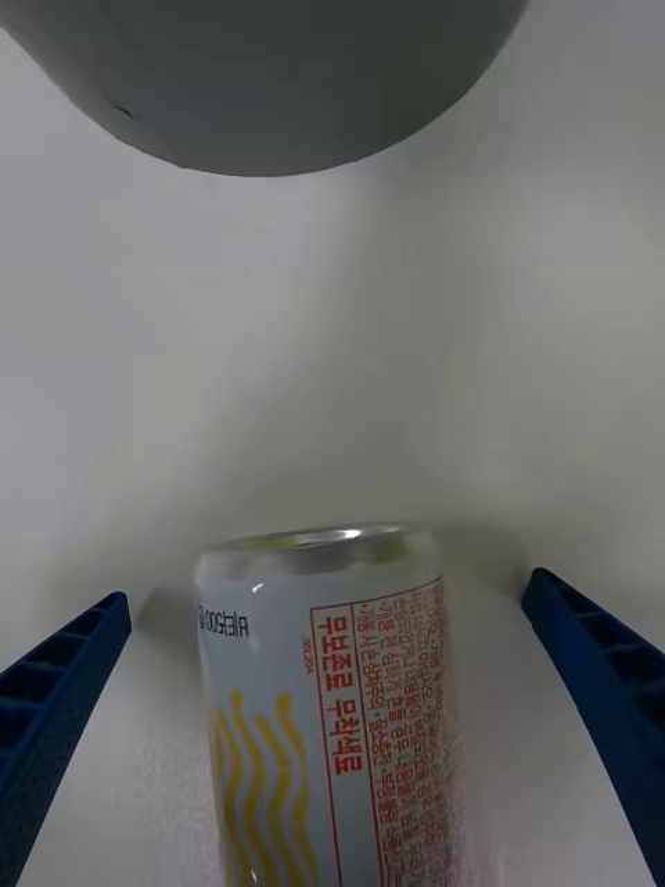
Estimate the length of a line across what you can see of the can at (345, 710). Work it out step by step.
Real size ≈ 4.5 cm
Endpoints: (209, 718), (449, 704)
Size in the image = √((449 − 209)² + (718 − 704)²) = 240 px
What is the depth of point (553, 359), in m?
0.14
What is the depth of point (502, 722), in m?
0.14
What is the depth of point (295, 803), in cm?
9.1
